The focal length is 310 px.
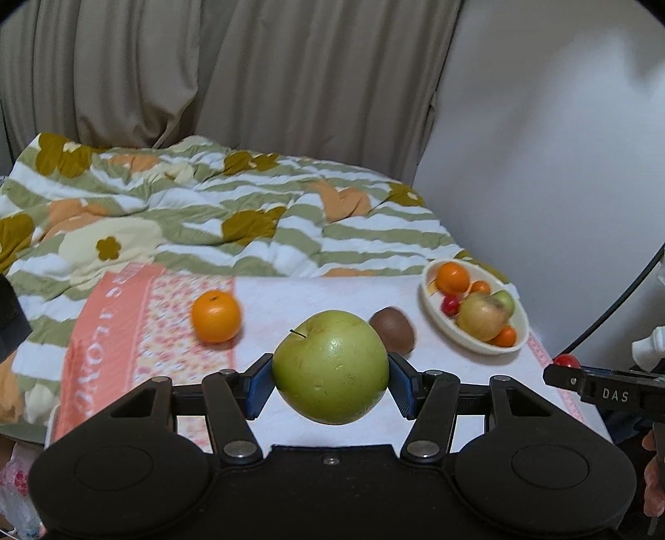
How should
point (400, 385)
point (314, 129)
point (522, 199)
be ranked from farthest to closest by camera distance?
point (314, 129), point (522, 199), point (400, 385)

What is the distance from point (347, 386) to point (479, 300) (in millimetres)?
333

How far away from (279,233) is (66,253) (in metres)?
0.55

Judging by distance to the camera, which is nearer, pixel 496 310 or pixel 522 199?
pixel 496 310

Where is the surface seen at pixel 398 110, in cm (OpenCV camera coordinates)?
(33.2, -89.1, 133.7)

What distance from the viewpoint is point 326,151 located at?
144.5 cm

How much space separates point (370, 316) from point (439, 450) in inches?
13.84

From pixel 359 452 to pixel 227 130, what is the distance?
58.55 inches

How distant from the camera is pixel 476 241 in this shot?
1.12 m

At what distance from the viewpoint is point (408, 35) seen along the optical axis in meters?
1.04

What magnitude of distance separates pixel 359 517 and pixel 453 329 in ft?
1.22

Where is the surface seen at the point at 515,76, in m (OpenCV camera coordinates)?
(0.672, -0.783, 0.788)

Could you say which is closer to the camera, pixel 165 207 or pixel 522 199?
pixel 165 207

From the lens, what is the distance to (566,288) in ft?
2.47

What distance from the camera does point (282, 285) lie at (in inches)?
16.40

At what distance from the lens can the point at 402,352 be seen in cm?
35.5

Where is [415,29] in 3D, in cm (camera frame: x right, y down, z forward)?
(38.6, -119.8, 101.4)

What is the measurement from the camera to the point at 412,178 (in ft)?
4.90

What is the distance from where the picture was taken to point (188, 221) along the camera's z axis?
2.475 feet

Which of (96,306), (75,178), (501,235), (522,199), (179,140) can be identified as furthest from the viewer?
(179,140)

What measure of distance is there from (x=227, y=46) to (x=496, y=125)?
111.1cm

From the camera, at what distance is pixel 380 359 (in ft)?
0.43

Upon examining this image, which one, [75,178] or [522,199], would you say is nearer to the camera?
[75,178]
